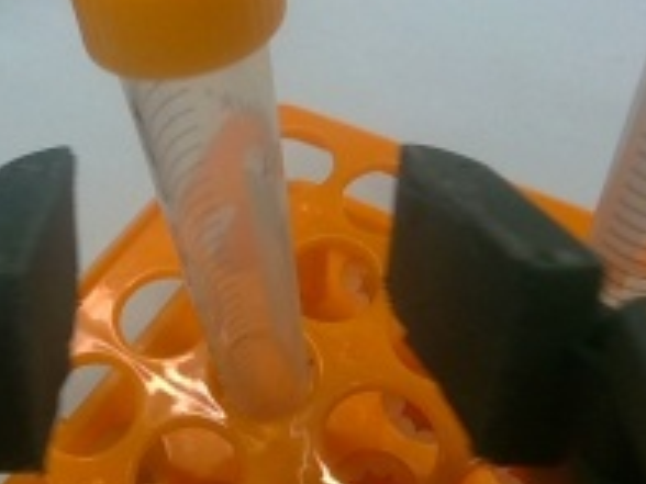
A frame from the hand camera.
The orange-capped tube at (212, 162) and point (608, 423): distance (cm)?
Approximately 4.7cm.
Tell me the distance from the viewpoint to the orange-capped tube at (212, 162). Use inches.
I'd say 3.1in.
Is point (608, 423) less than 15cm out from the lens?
yes
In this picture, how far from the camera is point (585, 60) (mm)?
Roughly 247mm from the viewpoint.
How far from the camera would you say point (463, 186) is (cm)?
Approximately 9.2cm.
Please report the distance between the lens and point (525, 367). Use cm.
I'd estimate 8.1cm.
